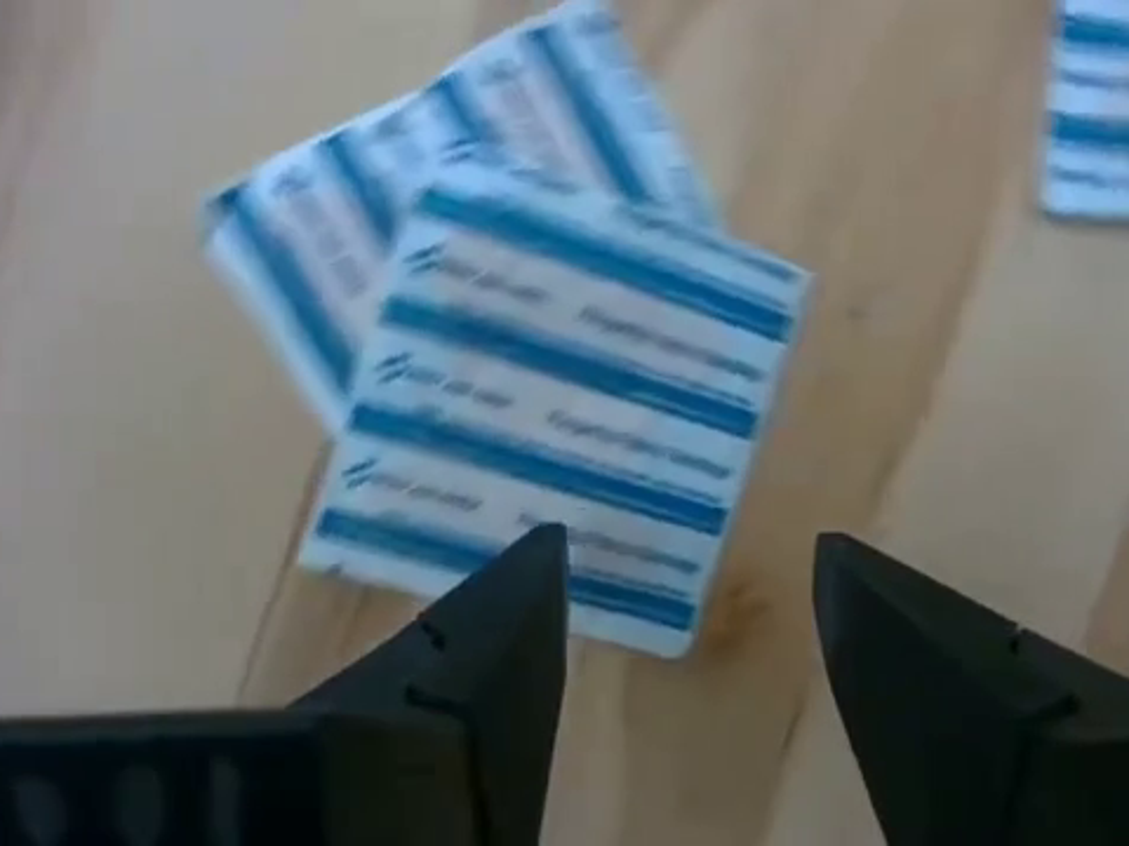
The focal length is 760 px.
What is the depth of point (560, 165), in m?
0.112
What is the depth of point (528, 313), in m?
0.113
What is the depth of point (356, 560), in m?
0.112
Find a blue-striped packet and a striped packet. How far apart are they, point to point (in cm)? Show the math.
Blue-striped packet: at (584, 337), depth: about 11.4 cm
Striped packet: at (542, 104), depth: about 11.1 cm
Gap across the image: about 3.4 cm
Depth gap = 11.4 - 11.1 = 0.3 cm
Straight-line distance = sqrt(gap across the image^2 + depth gap^2) = sqrt(3.4^2 + 0.3^2) = 3.4 cm
